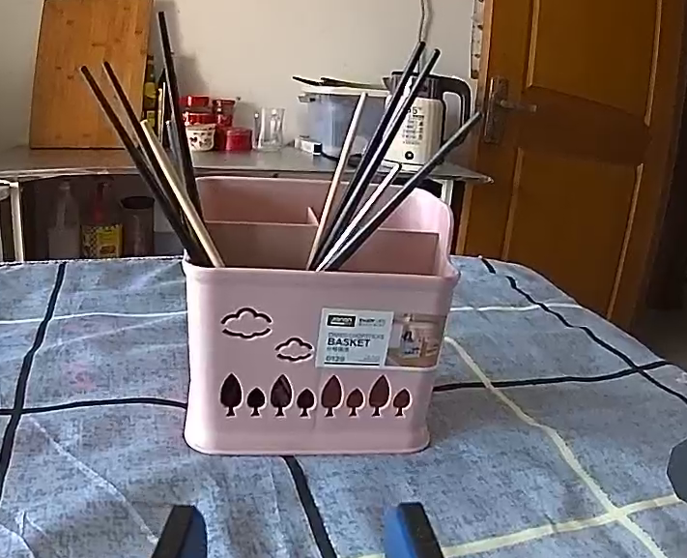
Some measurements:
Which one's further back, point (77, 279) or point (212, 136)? point (212, 136)
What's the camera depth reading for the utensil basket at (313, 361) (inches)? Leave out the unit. 12.5
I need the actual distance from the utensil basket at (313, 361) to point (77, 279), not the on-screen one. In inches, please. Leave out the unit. 13.5
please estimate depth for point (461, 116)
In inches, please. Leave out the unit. 54.7
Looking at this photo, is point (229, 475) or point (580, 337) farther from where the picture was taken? point (580, 337)
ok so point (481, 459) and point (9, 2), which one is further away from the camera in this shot point (9, 2)
